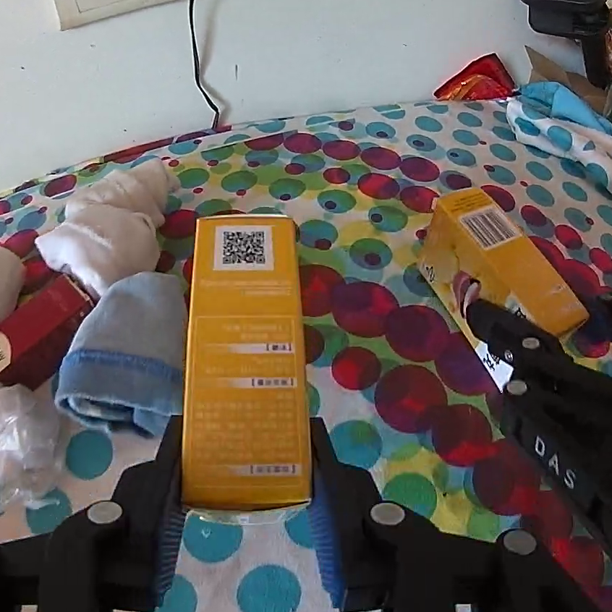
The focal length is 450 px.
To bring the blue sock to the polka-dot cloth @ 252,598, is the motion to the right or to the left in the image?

Right.

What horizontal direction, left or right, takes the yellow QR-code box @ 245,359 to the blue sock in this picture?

Left.

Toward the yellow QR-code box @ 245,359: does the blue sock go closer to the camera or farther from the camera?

Closer.

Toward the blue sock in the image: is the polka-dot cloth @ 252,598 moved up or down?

Up.

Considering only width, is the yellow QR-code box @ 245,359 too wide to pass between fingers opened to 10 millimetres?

Yes.

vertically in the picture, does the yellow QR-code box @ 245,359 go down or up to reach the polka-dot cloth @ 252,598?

Down.

